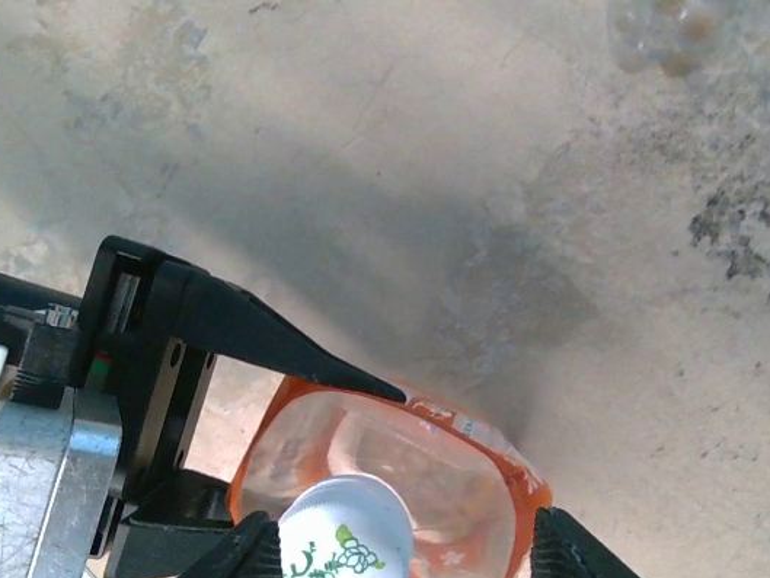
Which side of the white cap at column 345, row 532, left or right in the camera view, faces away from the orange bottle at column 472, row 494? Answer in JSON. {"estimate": "left"}
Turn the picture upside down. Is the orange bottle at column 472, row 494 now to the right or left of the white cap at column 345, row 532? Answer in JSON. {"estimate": "left"}
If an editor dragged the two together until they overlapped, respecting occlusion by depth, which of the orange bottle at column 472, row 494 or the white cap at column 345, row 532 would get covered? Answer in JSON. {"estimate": "the orange bottle"}
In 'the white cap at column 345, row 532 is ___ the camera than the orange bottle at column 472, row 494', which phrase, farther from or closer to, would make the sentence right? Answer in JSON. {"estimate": "closer to"}
